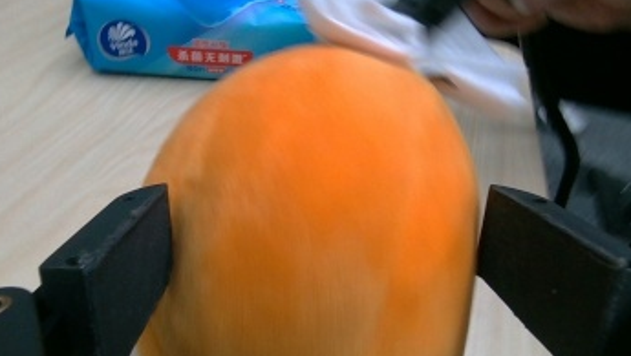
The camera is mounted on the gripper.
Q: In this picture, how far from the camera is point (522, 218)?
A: 9 centimetres
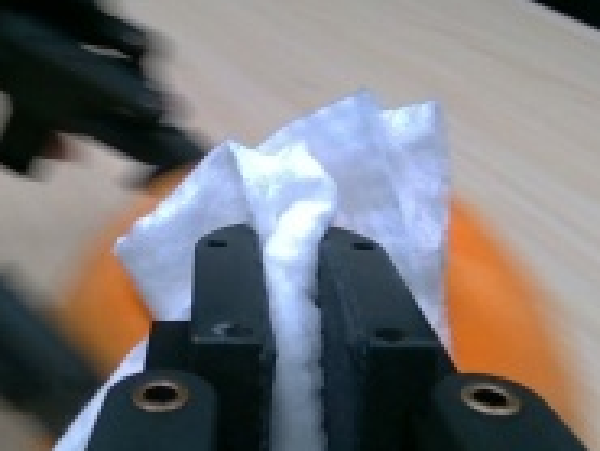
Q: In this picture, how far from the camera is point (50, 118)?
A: 18 centimetres
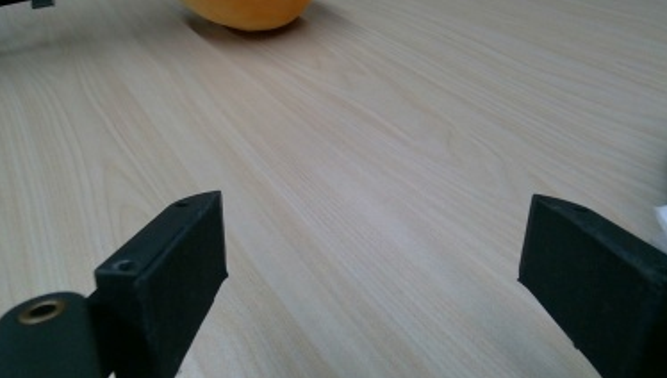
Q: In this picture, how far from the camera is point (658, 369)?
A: 7 centimetres
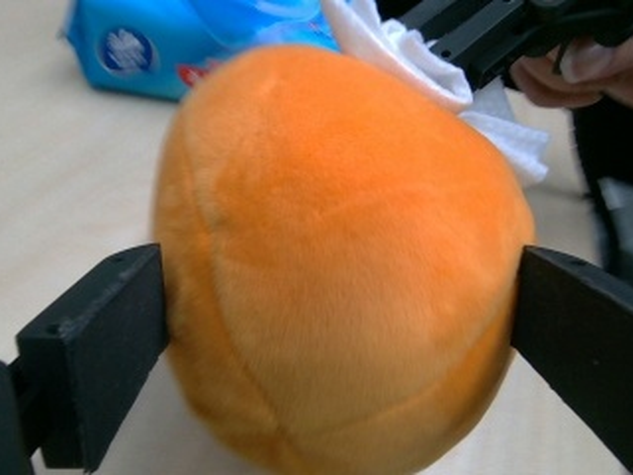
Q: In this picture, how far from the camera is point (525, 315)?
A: 9 centimetres
